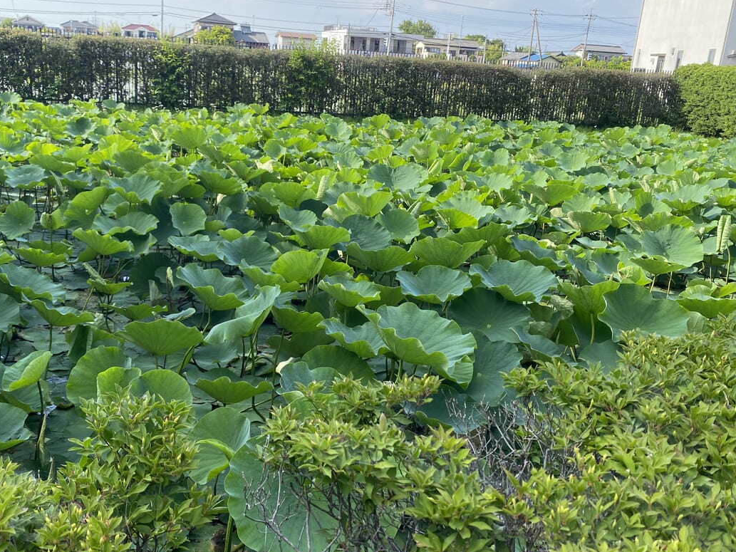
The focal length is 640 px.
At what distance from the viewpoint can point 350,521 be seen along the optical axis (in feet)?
3.80

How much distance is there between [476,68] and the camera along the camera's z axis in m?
14.0

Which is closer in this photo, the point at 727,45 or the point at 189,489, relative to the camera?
the point at 189,489

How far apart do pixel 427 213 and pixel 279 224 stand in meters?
0.84

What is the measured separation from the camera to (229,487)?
1380 mm

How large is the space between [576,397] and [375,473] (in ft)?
2.02

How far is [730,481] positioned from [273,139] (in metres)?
4.20

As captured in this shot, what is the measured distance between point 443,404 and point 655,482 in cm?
80

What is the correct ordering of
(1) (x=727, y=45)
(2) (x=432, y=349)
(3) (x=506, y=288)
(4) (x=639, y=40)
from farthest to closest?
(4) (x=639, y=40), (1) (x=727, y=45), (3) (x=506, y=288), (2) (x=432, y=349)

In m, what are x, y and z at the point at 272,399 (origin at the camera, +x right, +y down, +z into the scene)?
(-0.32, 0.41, 2.09)

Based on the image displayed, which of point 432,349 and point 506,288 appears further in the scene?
point 506,288

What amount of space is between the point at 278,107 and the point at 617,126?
306 inches

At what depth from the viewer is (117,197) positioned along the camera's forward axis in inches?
124

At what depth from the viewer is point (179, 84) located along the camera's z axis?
12620 millimetres

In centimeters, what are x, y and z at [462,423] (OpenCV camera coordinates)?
(25, 39, 171)

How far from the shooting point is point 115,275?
283 centimetres

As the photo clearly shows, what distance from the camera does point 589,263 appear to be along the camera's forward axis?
2.84 m

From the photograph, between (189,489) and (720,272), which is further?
(720,272)

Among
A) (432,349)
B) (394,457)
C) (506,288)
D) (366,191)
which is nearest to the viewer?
(394,457)

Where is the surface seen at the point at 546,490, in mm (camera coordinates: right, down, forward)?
(293, 353, 1066)

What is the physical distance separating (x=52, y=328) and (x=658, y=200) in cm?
354

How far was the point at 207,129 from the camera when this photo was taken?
5.25 metres

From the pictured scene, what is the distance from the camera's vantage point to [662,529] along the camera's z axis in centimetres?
104
